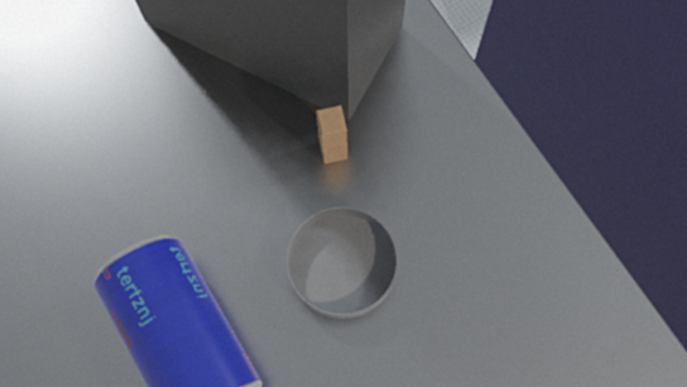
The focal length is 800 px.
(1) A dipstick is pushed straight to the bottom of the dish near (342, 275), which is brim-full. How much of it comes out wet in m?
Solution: Approx. 0.015 metres
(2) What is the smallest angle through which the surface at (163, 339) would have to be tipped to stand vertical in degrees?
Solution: Approx. 81 deg
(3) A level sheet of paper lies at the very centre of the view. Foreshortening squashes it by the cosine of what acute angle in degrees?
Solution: Approx. 18 deg
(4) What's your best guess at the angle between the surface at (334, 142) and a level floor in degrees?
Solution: Approx. 90 deg
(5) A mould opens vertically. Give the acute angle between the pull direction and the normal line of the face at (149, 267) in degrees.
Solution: Approx. 16 deg
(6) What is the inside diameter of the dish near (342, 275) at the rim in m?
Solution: Approx. 0.077 metres
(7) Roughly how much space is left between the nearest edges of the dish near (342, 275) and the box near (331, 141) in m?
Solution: Approx. 0.041 metres
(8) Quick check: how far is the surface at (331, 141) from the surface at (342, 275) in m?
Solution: Approx. 0.097 metres
